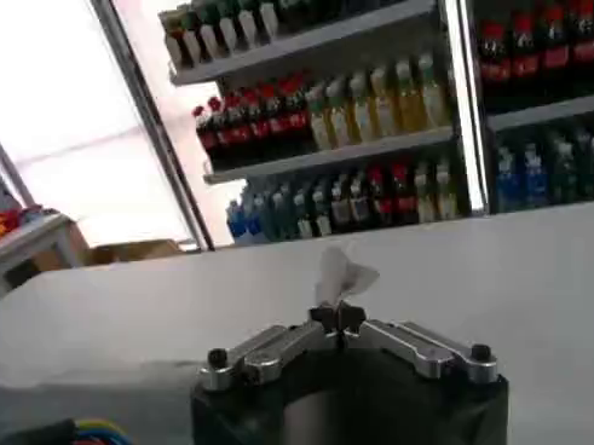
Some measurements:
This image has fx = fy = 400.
(1) What's the camera's distance to the spot at pixel <209, 261>? Answer in mm. A rough figure will do.
Solution: 640 mm
(2) More than 400 mm between the camera and the spot at pixel <567, 416>?
Solution: no
(3) Can you tell how far the spot at pixel <509, 104> is from the camera? Answer in mm. A rough figure will do.
Solution: 1095 mm
(4) how far is the spot at pixel <567, 416> from the spot at pixel <509, 104> in real life
Answer in mm. A rough figure will do.
Solution: 1058 mm
(5) Calculate the distance from the spot at pixel <352, 211> to the spot at pixel <492, 63>. Answer in mm. A rough figure will do.
Solution: 608 mm
(6) Measured from the camera, is the spot at pixel <492, 63> farther than the spot at pixel <352, 211>?
Solution: no
